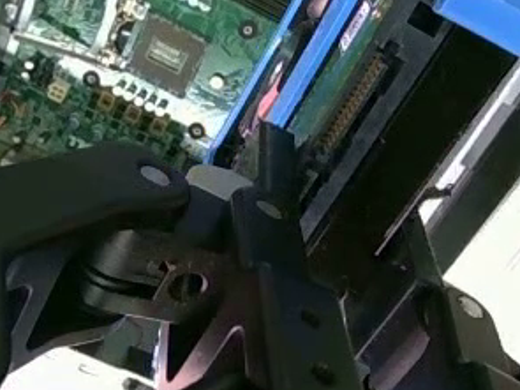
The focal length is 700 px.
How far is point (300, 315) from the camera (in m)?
0.09
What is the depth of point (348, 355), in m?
0.09
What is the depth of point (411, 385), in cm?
12.0
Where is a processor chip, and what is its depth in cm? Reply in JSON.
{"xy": [164, 57], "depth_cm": 43.7}
